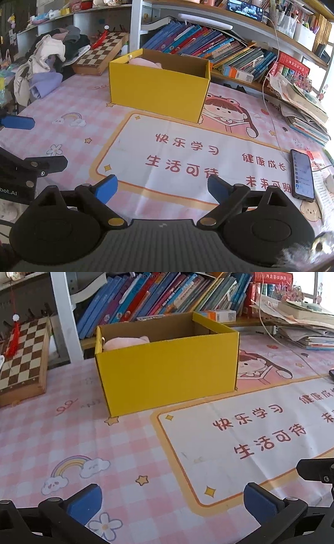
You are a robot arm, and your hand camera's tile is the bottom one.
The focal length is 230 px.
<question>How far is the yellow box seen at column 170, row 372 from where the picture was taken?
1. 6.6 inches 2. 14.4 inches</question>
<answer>2. 14.4 inches</answer>
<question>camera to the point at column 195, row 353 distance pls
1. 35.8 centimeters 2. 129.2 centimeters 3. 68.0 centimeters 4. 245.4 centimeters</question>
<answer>1. 35.8 centimeters</answer>
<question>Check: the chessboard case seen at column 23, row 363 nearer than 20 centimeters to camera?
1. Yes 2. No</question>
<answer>2. No</answer>
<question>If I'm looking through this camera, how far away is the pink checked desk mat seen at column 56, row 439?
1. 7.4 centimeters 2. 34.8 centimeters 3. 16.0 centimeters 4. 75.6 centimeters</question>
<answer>2. 34.8 centimeters</answer>
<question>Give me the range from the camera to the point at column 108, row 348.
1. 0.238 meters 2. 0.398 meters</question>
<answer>2. 0.398 meters</answer>
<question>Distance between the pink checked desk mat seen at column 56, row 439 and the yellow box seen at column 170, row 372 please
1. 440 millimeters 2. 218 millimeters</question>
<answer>2. 218 millimeters</answer>
